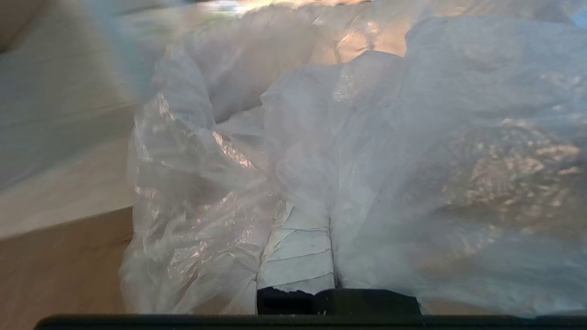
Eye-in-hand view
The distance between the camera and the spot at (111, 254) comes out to 83 centimeters.
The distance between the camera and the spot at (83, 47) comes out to 176 centimeters.
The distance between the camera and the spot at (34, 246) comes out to 87 centimeters.
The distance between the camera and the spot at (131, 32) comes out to 186 centimeters.
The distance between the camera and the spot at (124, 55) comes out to 165 centimeters.
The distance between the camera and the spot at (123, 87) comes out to 143 centimeters.
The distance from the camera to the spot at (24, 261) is 84 centimeters.
